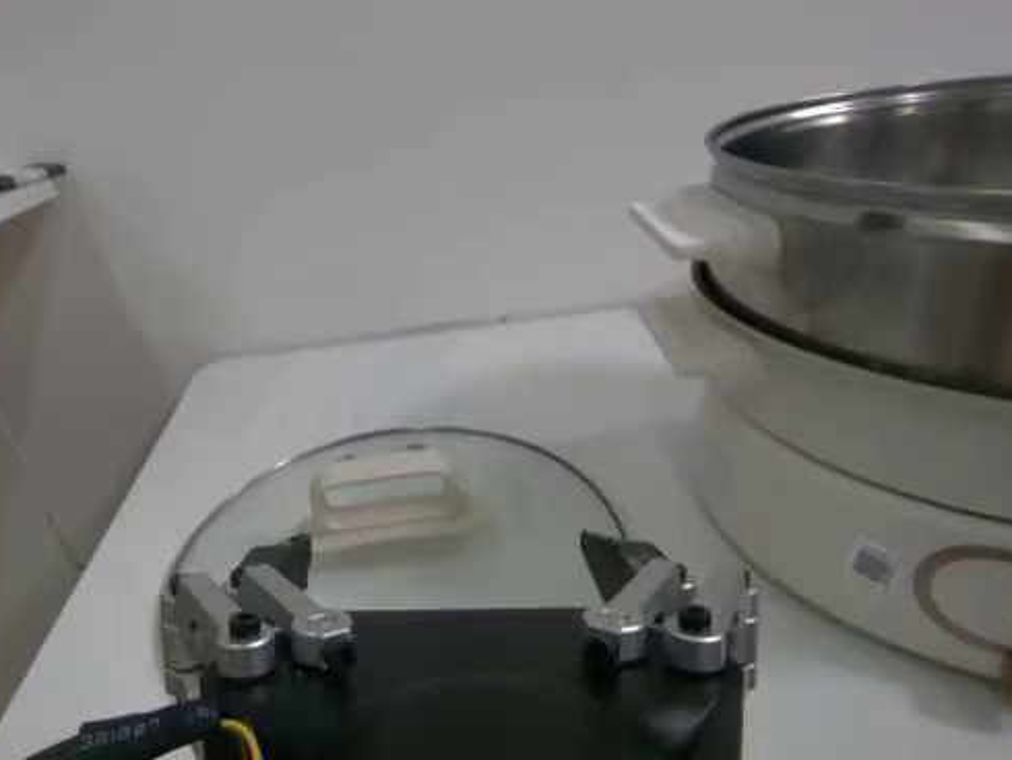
Input: Would you mind estimating how wide the cream handle located at x=387, y=507 is, in mm? Digits only.
Output: 54
Input: What's the end-to-end length of the cream handle located at x=387, y=507, in mm? Digits only.
Output: 92
Input: Tell me the distance from the viewpoint to the steamer located at x=903, y=248. In mm, please. Digits only.
Output: 244
Input: Checking: how far is the cream handle located at x=387, y=507 from my camera right now, in mm? Digits only.
Output: 414
Input: Can you measure the cream handle located at x=387, y=507 to the steamer located at x=903, y=248, in mm? Digits only.
Output: 283
